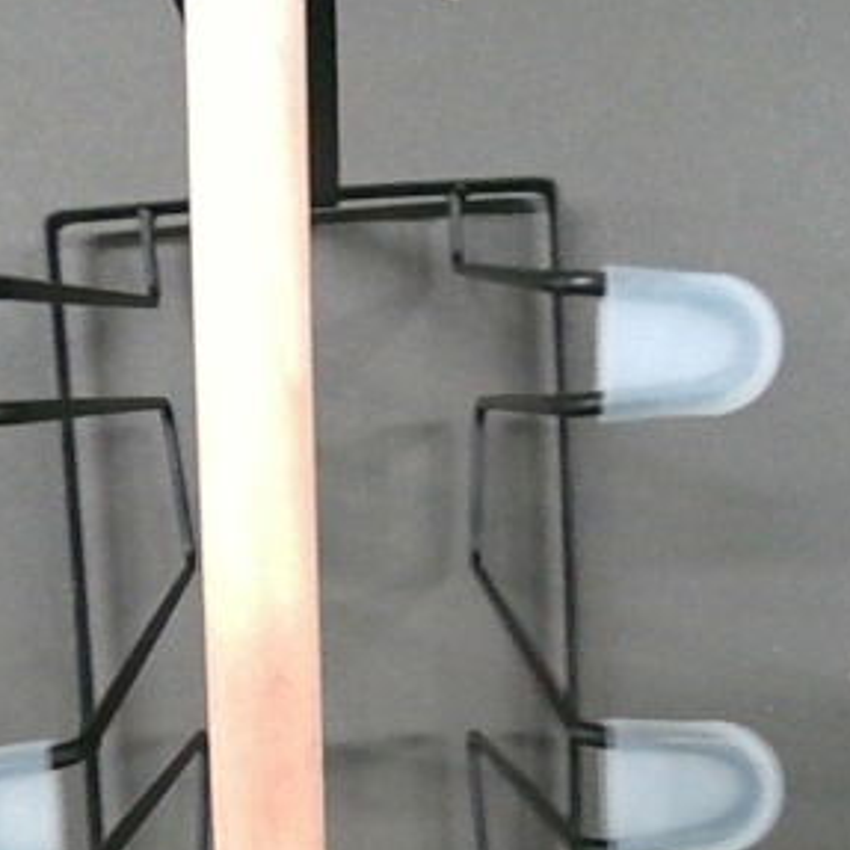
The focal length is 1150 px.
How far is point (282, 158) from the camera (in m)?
0.131
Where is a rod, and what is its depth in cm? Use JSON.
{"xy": [244, 7], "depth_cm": 12.9}
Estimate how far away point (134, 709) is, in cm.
32.6
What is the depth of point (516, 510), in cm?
31.6
